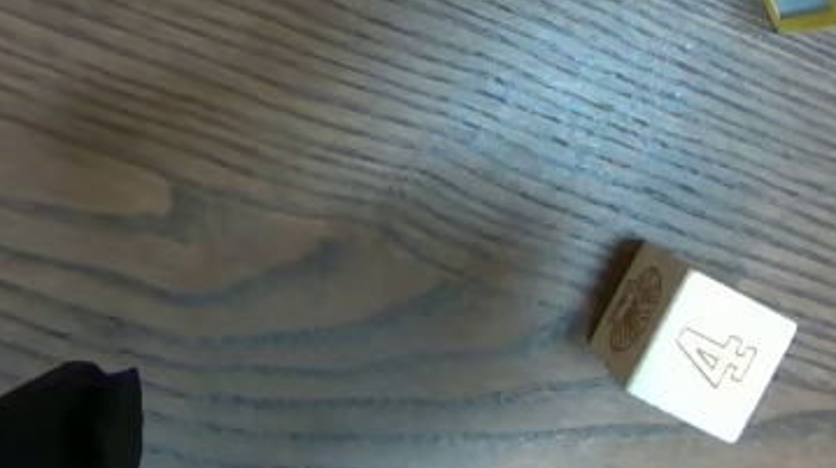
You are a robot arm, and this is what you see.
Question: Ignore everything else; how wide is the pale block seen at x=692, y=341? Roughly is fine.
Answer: ~0.04 m

